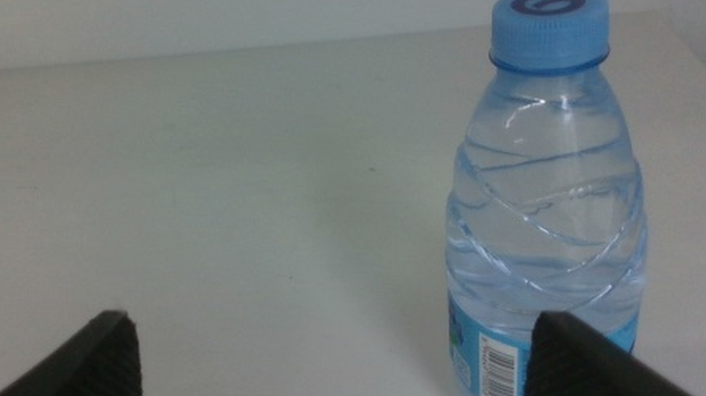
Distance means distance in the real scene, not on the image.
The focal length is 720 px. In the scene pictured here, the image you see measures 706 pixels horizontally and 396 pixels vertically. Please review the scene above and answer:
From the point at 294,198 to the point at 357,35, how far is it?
24.7 centimetres

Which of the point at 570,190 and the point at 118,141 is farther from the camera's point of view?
the point at 118,141

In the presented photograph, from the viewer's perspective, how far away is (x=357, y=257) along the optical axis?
0.377 metres

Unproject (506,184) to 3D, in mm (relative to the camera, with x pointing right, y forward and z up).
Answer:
(44, 211, 4)

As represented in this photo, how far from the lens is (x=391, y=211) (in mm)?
406

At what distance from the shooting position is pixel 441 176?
0.432 metres

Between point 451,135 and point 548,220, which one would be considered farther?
point 451,135

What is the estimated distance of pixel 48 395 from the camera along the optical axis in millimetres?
84

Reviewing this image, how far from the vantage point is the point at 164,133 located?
1.664 ft

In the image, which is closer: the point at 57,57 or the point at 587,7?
the point at 587,7

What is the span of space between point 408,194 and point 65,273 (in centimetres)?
19.7

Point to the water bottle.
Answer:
(548, 225)

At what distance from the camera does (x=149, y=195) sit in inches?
17.41

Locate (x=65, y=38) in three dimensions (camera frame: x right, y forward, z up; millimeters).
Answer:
(-260, 630, 144)

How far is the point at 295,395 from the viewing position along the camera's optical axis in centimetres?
30.5

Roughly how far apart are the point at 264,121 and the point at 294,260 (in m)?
0.161

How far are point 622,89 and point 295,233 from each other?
0.838 ft

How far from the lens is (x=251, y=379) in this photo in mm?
315
